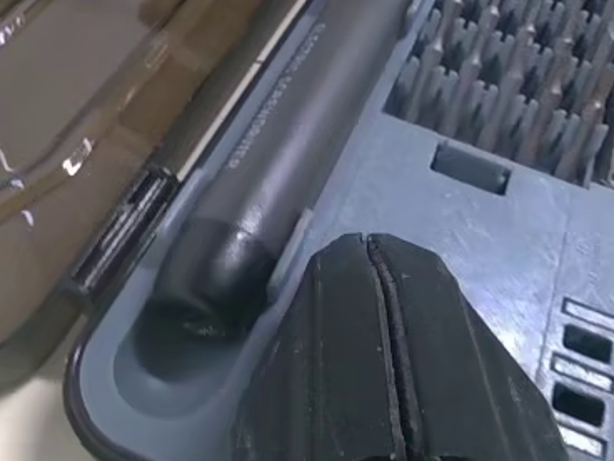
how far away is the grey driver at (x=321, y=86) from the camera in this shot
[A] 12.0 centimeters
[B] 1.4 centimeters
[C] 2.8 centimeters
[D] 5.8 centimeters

[A] 12.0 centimeters

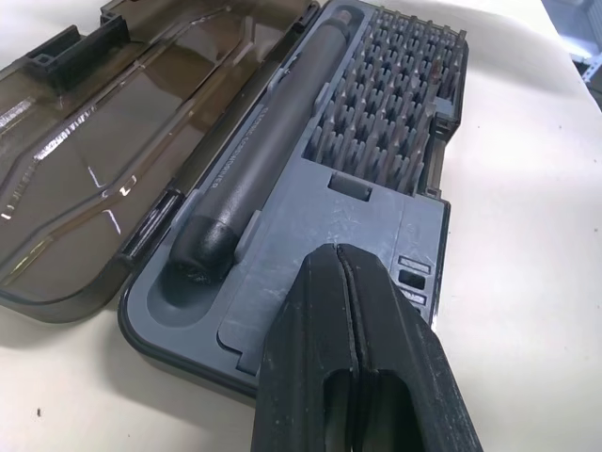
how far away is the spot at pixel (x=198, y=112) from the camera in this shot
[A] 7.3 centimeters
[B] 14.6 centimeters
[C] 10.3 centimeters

[B] 14.6 centimeters

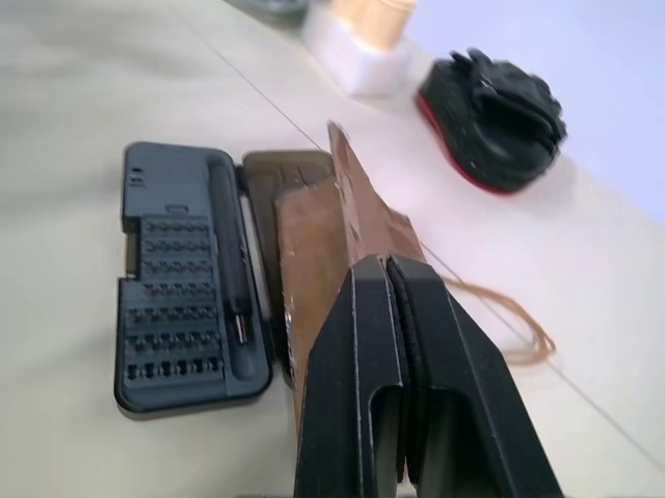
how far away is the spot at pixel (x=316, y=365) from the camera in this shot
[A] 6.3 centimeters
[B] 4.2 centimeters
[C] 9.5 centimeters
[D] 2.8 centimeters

[A] 6.3 centimeters

